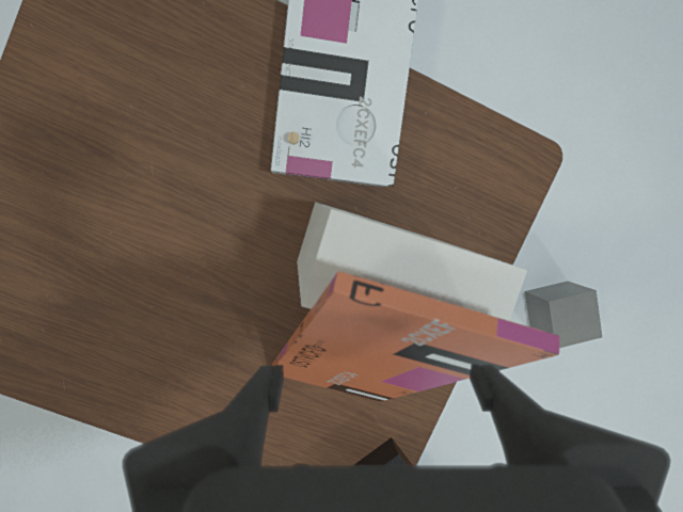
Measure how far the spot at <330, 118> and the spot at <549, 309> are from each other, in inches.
8 inches
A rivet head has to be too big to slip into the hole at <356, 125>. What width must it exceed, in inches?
1 inch
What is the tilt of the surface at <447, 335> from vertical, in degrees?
30 degrees
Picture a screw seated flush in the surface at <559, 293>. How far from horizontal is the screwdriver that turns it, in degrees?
2 degrees
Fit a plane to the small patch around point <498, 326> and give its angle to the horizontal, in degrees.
30 degrees
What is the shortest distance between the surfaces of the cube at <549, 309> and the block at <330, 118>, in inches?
6 inches
